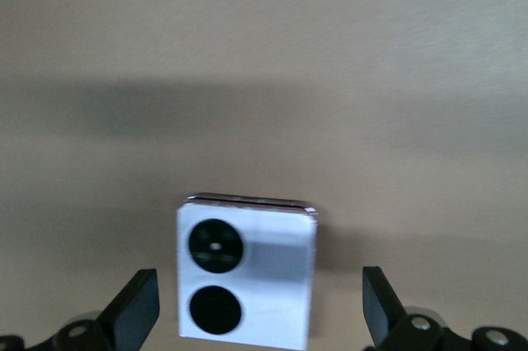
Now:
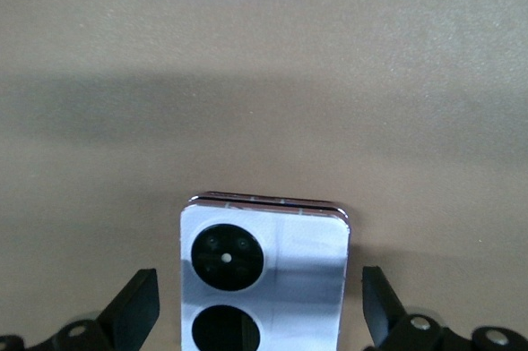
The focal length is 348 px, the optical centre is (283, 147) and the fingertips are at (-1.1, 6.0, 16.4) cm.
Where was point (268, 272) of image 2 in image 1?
[248, 257]
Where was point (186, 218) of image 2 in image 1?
[181, 214]
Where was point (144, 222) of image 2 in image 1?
[148, 217]
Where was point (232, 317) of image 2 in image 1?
[220, 295]
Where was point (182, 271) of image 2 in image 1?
[179, 257]
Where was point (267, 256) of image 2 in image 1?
[247, 245]
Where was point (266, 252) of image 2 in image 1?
[246, 241]
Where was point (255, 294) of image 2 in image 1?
[238, 276]
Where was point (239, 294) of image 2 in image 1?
[225, 276]
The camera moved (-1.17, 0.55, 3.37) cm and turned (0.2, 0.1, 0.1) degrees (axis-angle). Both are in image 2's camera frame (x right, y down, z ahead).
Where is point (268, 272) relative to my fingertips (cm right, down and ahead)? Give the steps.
In image 1: (248, 257)
Lens distortion: small
Corrected for the turn = (248, 257) rotated by (-0.2, -0.1, -0.1) degrees = (248, 258)
Disparity in x = 248 - 268 = -20 px
Pixels from centre = 248 - 283 = -35 px
Depth = (focal length * move right - pixels from centre * move ahead) / disparity = (348 * (-1.17) - (-35) * 3.37) / (-20) = (-407.16 - (-117.95)) / (-20) = -289.21 / (-20) = 14.5 cm
Right of the camera = (x - centre x) * depth / focal length = (268 - 283) * 14.5 / 348 = -0.6 cm
Down from the camera = (y - centre y) * depth / focal length = (272 - 147) * 14.5 / 348 = 5.2 cm
Offset = (right, down, depth) - fingertips = (-0.6, 5.2, 14.5) - (-1.1, 6.0, 16.4) = (0.5, -0.8, -1.9) cm
Is that point where the fingertips would close? yes
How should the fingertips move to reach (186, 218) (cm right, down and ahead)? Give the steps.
In image 1: (181, 214)
Lens distortion: small
Corrected for the turn = (181, 214) rotated by (-0.2, -0.1, -0.1) degrees = (180, 215)
Disparity in x = 180 - 186 = -6 px, too small to triangulate
Depth by eye: about 14.4 cm
Right of the camera = (x - centre x) * depth / focal length = (186 - 283) * 14.4 / 348 = -4.0 cm
Down from the camera = (y - centre y) * depth / focal length = (218 - 147) * 14.4 / 348 = 2.9 cm
Offset = (right, down, depth) - fingertips = (-4.0, 2.9, 14.4) - (-1.1, 6.0, 16.4) = (-2.9, -3.1, -2.0) cm
Is that point where the fingertips would close? no
